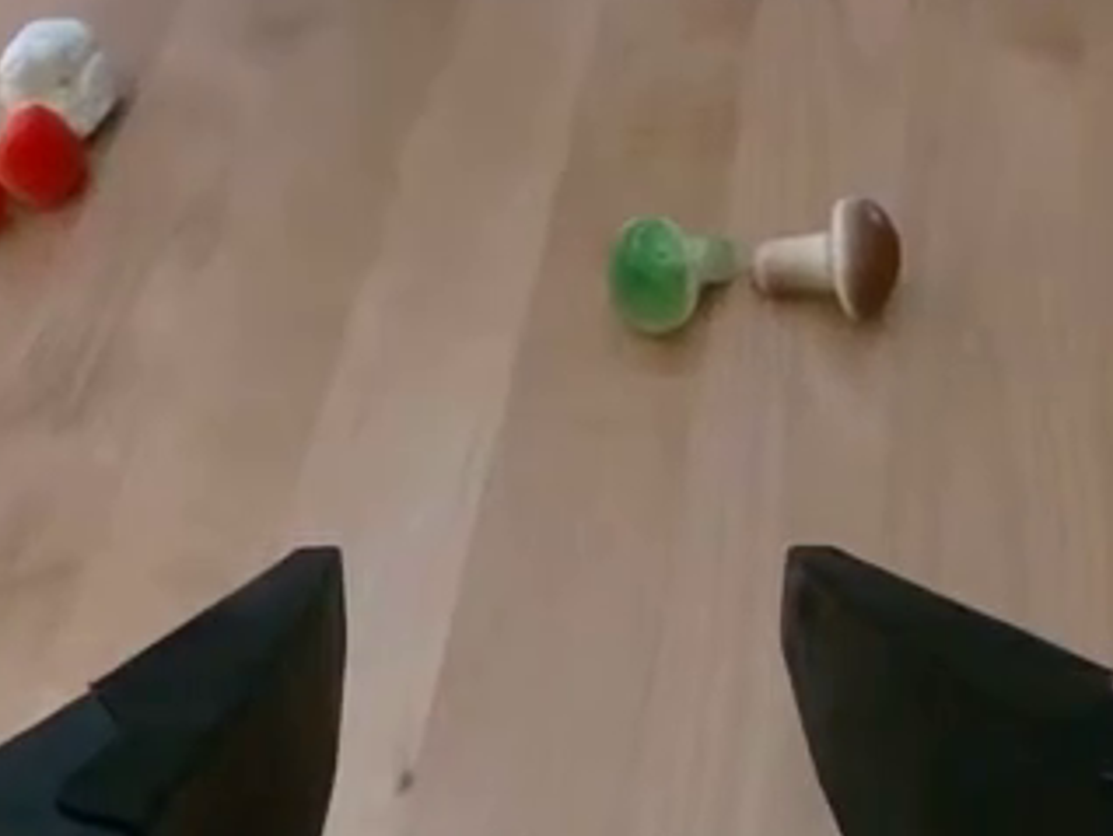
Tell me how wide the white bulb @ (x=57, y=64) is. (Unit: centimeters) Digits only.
3.4
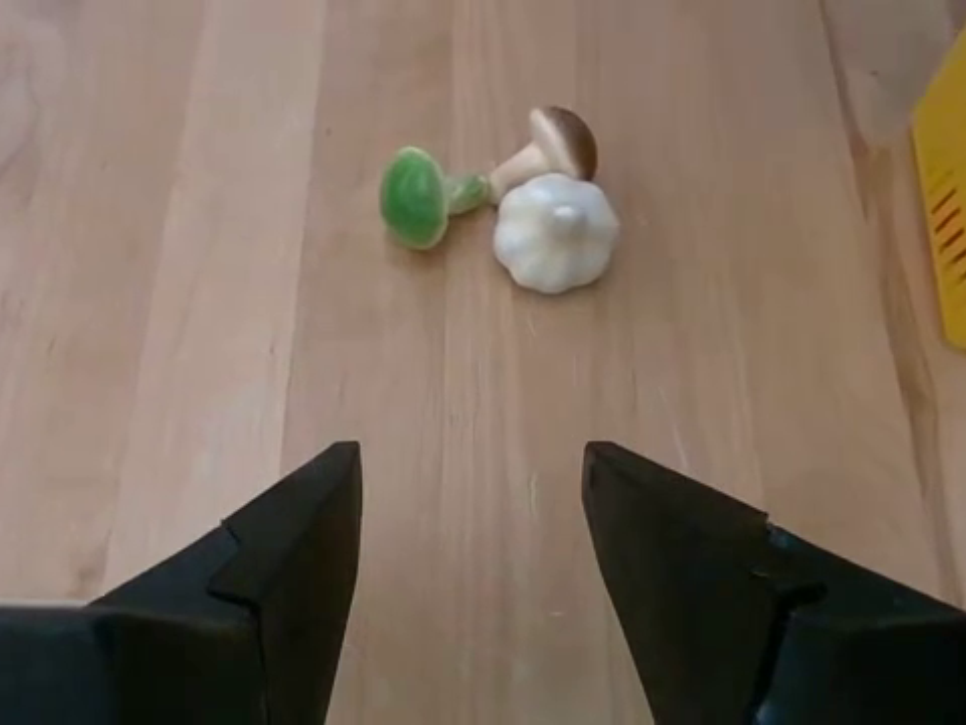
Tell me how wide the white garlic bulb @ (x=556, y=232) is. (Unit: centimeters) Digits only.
3.5
